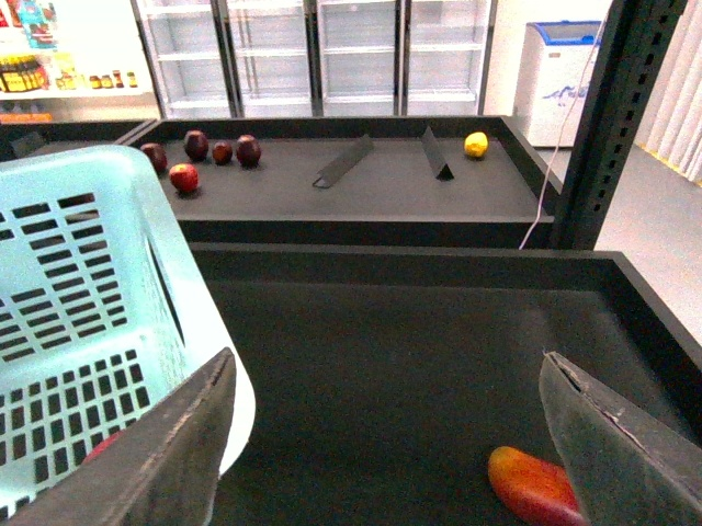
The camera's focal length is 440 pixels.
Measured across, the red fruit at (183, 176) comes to 2.8 in.
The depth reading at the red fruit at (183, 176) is 43.4 in.
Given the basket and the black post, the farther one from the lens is the black post.
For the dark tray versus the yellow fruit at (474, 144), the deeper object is the yellow fruit.
